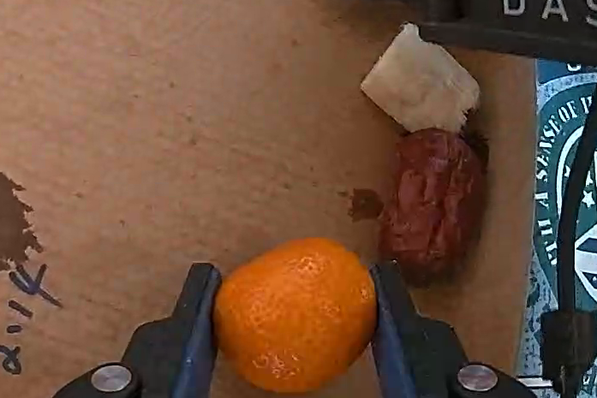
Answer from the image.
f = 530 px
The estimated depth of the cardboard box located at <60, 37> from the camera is 13.7cm.
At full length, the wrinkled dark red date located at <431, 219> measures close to 4.3cm.
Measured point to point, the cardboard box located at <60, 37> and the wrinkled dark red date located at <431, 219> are 11.4cm apart.
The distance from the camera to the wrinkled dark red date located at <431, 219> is 13.4cm.
